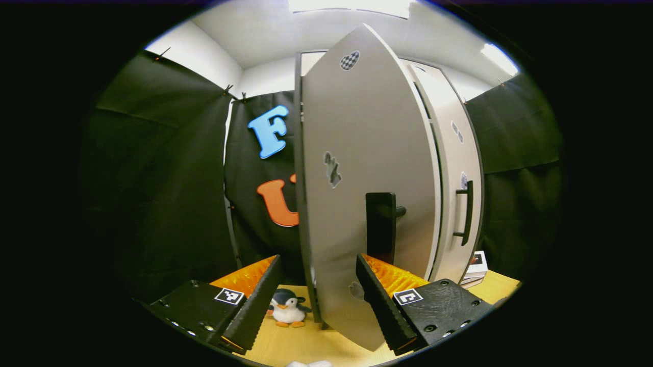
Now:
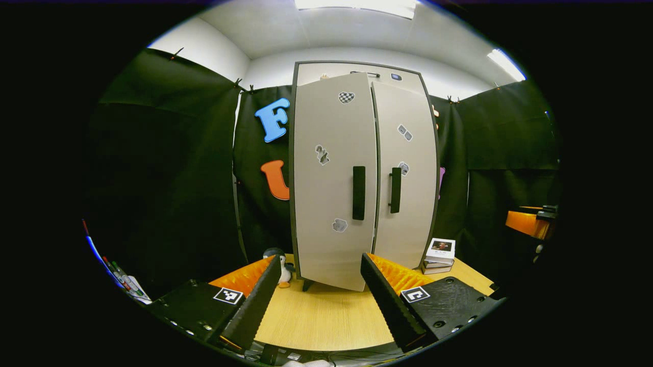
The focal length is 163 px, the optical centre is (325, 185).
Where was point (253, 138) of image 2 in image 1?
[246, 154]
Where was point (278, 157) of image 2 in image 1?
[278, 176]
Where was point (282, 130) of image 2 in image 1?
[281, 143]
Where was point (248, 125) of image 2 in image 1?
[240, 138]
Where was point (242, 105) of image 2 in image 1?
[233, 115]
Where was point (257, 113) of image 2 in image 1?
[250, 124]
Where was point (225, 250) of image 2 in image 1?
hidden
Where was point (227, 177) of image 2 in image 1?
[218, 200]
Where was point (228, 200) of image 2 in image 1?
[221, 227]
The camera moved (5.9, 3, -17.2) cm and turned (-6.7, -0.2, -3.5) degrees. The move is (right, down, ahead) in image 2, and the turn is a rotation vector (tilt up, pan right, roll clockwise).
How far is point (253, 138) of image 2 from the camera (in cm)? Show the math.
Match in image 1: (246, 154)
Lens distortion: too large to triangulate
Depth ≈ 98.5 cm
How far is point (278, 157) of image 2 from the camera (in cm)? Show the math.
Match in image 1: (278, 176)
Lens distortion: small
With the camera's turn undone = (278, 176) rotated by (6.7, 0.2, 3.5) degrees = (279, 154)
Shift in y = 154 − 157 = -3 px, too small to triangulate
Depth ≈ 102.6 cm
